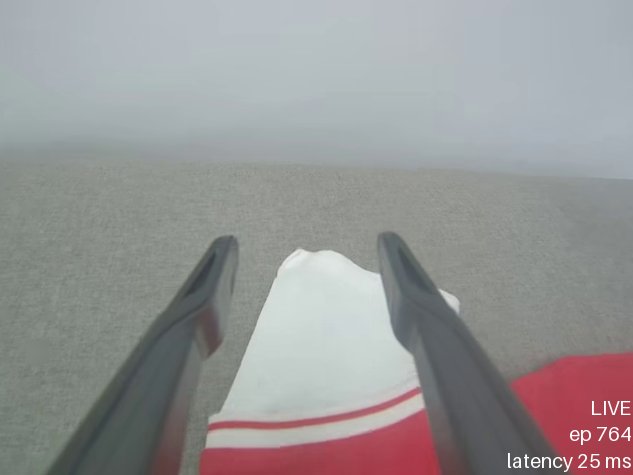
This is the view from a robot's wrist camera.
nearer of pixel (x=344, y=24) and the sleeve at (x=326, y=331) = The sleeve at (x=326, y=331)
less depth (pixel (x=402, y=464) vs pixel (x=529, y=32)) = Pixel (x=402, y=464)
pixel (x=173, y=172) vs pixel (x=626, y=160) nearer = Pixel (x=173, y=172)
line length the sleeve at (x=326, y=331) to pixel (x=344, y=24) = 0.355 metres
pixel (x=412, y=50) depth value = 0.439 metres
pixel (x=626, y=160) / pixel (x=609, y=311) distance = 0.541 metres
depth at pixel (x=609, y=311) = 0.297 metres
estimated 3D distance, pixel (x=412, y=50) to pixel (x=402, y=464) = 0.444 metres
